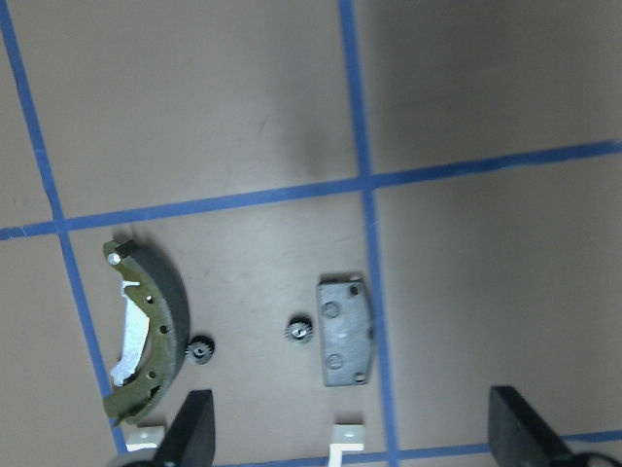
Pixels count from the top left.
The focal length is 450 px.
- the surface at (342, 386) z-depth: 378 mm
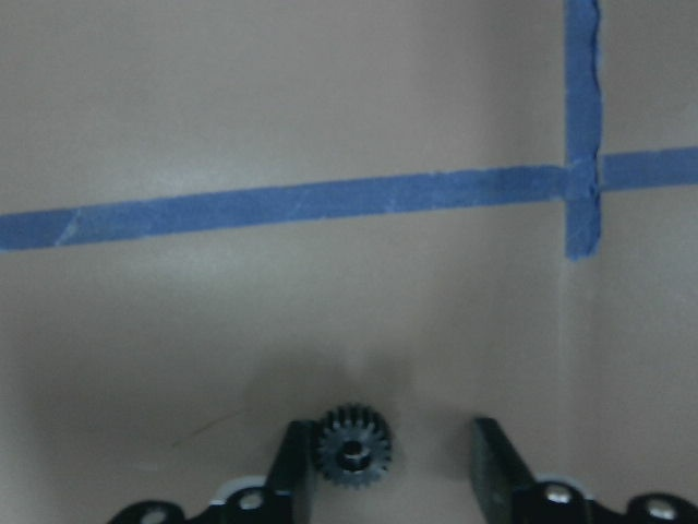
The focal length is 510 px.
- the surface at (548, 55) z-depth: 131 mm
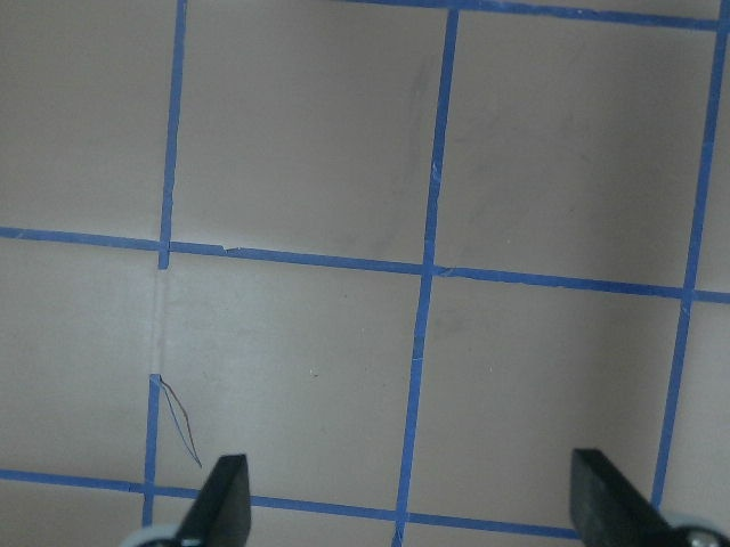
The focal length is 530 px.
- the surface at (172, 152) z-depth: 487 mm
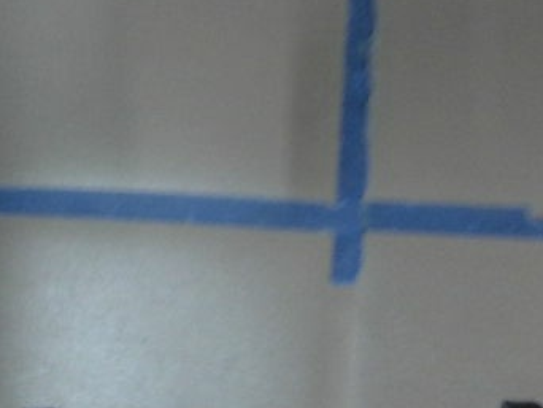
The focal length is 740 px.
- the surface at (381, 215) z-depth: 241 mm
